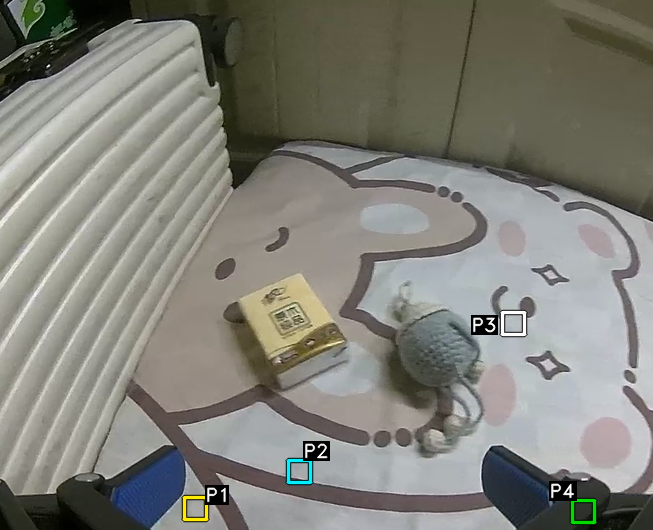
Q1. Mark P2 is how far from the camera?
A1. approximately 25 centimetres

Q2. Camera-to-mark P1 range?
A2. approximately 24 centimetres

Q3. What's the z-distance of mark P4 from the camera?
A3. approximately 7 centimetres

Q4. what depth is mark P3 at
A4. approximately 33 centimetres

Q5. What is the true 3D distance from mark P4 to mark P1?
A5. approximately 24 centimetres

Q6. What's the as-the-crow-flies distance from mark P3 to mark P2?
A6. approximately 20 centimetres

